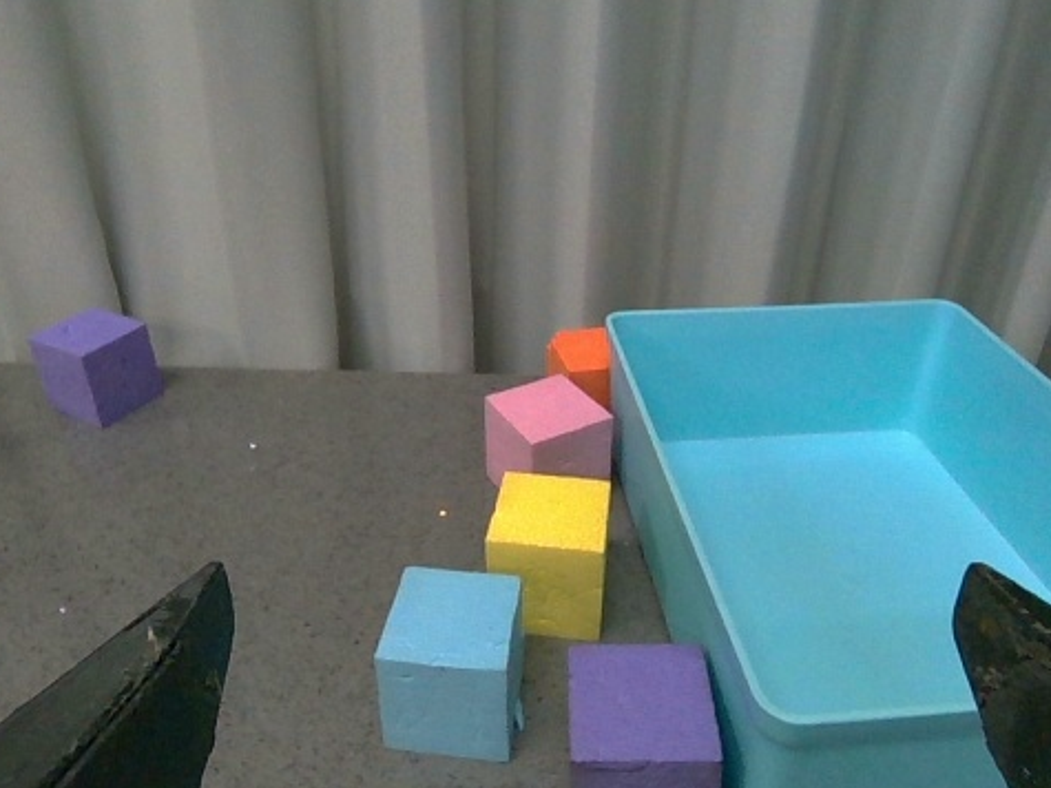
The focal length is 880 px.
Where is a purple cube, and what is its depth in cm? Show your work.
Pixel: (647, 744)
Opposite edges: (571, 749), (720, 749)
Apparent size = 720 − 571 = 149 px
Physical size ≈ 5.6 cm
Distance from the camera = focal length × physical size ÷ apparent size = 880 × 5.6 ÷ 149 = 33.1 cm
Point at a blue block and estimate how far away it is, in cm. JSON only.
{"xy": [452, 665], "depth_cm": 37.6}
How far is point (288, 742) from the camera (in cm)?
41.2
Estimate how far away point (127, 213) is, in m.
0.68
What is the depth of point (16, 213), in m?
0.65
